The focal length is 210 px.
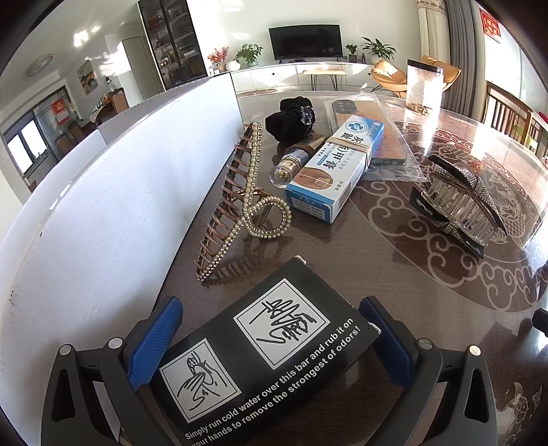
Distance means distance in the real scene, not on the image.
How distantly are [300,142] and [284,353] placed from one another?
0.213 m

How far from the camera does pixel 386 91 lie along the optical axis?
1.511 m

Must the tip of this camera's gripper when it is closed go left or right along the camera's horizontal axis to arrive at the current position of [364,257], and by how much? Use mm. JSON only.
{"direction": "right", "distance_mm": 68}

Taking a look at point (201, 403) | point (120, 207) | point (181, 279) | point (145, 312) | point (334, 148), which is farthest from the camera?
point (334, 148)

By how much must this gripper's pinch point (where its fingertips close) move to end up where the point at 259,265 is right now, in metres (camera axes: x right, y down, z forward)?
(-0.006, -0.016, 0.018)

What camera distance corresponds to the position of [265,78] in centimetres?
219.7

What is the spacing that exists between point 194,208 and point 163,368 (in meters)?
0.144

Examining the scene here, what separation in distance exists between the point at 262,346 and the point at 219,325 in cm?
2.3

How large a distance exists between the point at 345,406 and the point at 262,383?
0.186 feet

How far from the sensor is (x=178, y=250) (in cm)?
17.0

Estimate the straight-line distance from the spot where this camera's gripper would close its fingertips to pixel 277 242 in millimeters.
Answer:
42

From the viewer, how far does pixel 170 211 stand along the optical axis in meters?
0.155

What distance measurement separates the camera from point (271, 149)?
0.249 meters

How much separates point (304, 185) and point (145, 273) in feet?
0.441

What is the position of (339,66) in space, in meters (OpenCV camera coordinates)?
(0.878, -2.097, 1.837)

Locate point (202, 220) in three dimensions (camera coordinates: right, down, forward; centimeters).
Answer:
(-6.0, -1.7, 18.8)

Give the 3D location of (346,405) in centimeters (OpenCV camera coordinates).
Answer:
(4.2, 9.0, 8.2)

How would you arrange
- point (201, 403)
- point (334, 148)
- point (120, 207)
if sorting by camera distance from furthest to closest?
point (334, 148)
point (120, 207)
point (201, 403)

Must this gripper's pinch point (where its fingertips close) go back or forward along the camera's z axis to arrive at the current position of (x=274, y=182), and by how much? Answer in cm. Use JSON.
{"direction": "forward", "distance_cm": 4.5}

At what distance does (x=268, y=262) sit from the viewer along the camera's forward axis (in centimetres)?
14.9

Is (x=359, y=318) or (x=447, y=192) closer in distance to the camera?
(x=359, y=318)

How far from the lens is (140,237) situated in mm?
125

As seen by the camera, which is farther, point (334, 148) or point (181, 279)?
point (334, 148)

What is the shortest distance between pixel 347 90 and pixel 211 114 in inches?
108.01

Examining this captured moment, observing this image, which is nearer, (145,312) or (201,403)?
(201,403)

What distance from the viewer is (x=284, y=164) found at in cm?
17.5

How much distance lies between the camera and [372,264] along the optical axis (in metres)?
0.132
